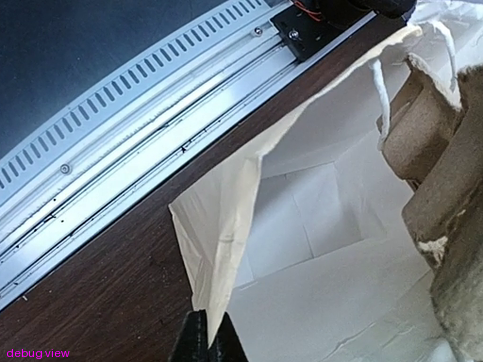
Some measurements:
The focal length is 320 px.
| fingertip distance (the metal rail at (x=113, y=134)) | 26.6 cm. |
